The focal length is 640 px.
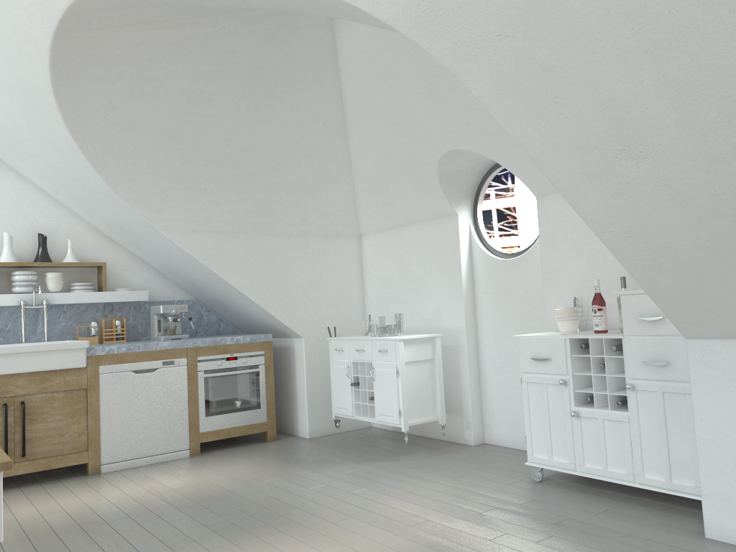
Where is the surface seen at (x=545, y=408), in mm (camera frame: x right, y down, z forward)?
(1090, 930, 3905)

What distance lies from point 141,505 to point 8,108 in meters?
2.85

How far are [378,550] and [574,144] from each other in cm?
204

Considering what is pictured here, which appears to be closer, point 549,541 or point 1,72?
point 549,541

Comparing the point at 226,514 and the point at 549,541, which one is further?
the point at 226,514

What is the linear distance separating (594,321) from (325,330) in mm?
2794

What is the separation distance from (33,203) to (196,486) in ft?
9.86

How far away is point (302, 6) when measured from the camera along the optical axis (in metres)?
3.13

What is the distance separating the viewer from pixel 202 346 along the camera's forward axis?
5.44 m

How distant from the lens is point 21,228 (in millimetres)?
5564

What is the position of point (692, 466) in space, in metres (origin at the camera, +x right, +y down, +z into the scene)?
(1.63, 1.05, 3.20)

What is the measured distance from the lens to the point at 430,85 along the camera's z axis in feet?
14.2

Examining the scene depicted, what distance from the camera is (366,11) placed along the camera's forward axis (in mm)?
2208

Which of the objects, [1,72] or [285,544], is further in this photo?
[1,72]

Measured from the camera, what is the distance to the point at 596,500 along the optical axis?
3.56 metres

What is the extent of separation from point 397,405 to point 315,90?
2443mm

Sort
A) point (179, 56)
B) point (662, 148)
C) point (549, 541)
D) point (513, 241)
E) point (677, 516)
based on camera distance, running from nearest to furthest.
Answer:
point (662, 148), point (549, 541), point (677, 516), point (179, 56), point (513, 241)

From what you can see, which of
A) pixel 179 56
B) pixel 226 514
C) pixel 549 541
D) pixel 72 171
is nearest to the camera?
pixel 549 541

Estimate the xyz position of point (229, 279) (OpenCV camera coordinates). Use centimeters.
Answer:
(-119, 20, 549)

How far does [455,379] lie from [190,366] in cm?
222

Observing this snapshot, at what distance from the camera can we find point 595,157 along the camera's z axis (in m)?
2.29

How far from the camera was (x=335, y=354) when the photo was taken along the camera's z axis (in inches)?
218

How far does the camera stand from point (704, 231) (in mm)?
2360
